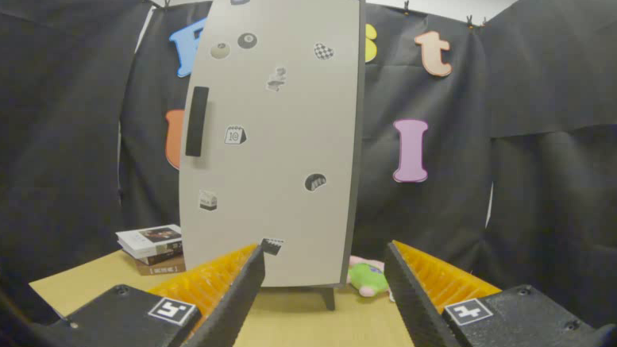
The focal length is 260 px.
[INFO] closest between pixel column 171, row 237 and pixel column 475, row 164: Pixel column 171, row 237.
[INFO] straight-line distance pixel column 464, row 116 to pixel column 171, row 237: 131.0 cm.
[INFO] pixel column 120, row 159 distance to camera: 103.4 cm.
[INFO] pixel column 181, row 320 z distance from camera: 6.8 cm.
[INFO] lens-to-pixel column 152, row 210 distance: 106.7 cm.
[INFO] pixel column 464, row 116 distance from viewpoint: 102.9 cm.
